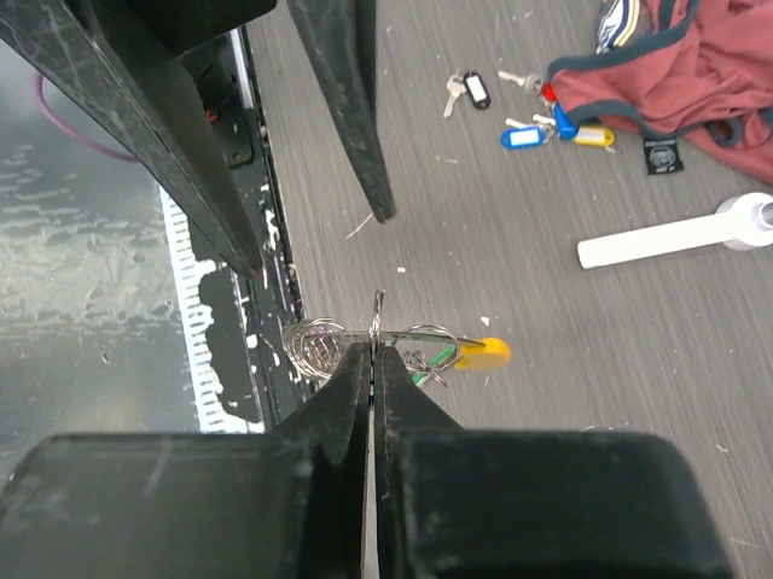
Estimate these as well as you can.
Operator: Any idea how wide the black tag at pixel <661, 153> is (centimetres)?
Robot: 4 cm or so.
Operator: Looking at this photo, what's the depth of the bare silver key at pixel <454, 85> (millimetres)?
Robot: That's 550 mm.
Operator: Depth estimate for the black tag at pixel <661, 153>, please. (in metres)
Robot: It's about 0.52 m away.
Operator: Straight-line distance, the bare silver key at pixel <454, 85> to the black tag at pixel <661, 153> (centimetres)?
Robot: Just about 24 cm.
